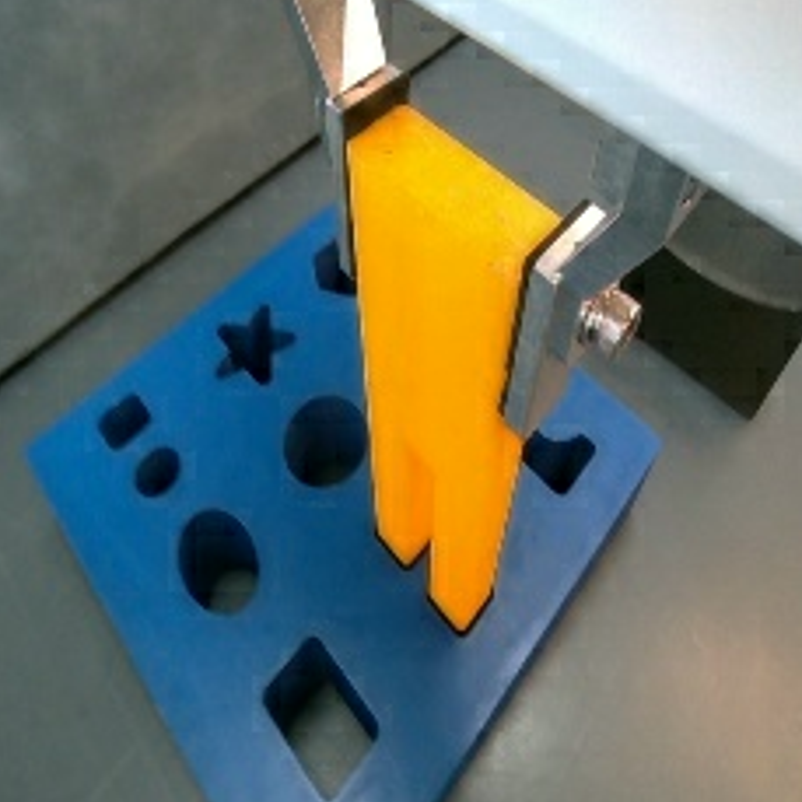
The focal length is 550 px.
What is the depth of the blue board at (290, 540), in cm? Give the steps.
Actual size ≈ 24.0 cm
Opposite edges: (79, 406), (513, 683)
Apparent size = sqrt((513 - 79)^2 + (683 - 406)^2) = 515 px
Distance from the camera = focal length * actual size / apparent size = 550 * 24.0 / 515 = 25.6 cm
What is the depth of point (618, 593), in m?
0.29
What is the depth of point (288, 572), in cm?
24.4
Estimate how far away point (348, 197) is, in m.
0.14
